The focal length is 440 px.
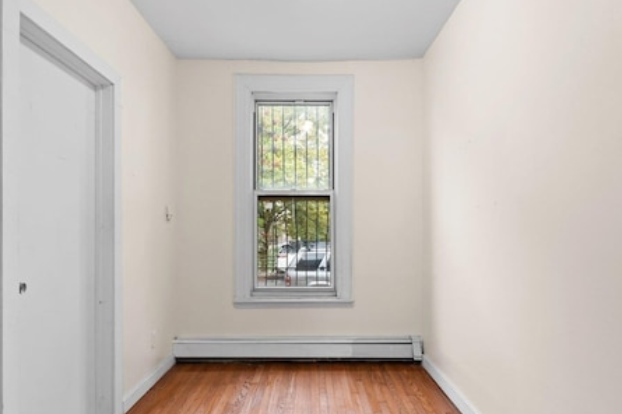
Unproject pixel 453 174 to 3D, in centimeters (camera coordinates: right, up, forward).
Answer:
(98, 22, 308)

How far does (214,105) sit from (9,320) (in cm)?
263

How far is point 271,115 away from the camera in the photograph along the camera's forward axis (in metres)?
4.05

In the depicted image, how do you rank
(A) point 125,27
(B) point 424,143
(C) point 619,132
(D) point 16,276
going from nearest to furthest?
1. (C) point 619,132
2. (D) point 16,276
3. (A) point 125,27
4. (B) point 424,143

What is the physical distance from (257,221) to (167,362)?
55.1 inches

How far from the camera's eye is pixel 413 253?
12.7 ft

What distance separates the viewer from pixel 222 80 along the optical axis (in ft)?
12.9

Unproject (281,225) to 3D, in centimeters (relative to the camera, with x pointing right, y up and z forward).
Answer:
(-27, -18, 402)

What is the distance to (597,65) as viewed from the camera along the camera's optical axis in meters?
1.54

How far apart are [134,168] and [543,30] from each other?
2.48m

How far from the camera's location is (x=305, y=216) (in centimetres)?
402

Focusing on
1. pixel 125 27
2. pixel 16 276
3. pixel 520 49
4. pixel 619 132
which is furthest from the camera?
pixel 125 27

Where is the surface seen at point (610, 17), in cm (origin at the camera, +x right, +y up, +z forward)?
(98, 62, 148)

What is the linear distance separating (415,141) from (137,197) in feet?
7.66

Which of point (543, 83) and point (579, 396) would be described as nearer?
point (579, 396)

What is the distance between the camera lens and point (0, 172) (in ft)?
5.49

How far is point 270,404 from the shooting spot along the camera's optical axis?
287cm

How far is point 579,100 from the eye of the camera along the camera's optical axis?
5.37 ft

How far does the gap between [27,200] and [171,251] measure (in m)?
1.73

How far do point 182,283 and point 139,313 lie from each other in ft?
2.83

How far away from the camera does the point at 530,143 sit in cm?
200

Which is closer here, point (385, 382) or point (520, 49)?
point (520, 49)

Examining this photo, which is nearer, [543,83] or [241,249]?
[543,83]
